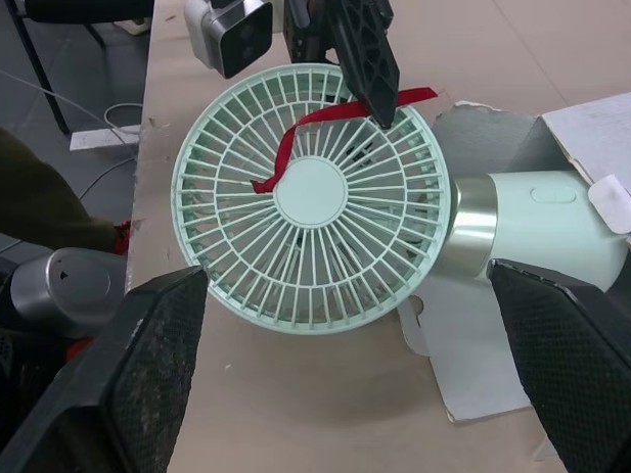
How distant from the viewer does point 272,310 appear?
0.630ft

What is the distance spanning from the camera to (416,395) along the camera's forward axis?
22.4 centimetres

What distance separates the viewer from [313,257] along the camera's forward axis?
19.7 cm

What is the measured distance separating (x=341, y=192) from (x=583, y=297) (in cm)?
14.3

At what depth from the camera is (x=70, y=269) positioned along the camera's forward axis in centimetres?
36.9

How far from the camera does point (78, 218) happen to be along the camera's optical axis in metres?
0.967

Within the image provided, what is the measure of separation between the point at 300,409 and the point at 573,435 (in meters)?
0.172

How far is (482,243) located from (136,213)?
0.771 feet

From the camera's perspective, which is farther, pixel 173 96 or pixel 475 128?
pixel 173 96

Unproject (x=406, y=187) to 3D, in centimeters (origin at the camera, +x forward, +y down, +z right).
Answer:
(20.2, -2.5, 4.5)

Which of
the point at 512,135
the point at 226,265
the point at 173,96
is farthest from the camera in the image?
the point at 173,96

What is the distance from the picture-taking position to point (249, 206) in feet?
0.660

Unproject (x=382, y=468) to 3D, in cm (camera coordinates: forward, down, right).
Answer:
(20.4, 11.9, 3.4)

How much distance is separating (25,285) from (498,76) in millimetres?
466

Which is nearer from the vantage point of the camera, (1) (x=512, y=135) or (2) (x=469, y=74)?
(1) (x=512, y=135)

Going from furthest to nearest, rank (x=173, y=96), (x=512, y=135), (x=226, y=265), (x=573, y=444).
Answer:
(x=173, y=96), (x=512, y=135), (x=226, y=265), (x=573, y=444)

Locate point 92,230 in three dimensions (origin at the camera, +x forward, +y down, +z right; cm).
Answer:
(100.7, -1.5, -56.1)

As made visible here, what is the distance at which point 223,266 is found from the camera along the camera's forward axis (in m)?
0.198

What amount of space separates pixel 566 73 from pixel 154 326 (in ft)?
1.456

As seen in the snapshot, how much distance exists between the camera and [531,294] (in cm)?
8.1

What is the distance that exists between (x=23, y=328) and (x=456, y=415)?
1.150 ft

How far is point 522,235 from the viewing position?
0.215 metres
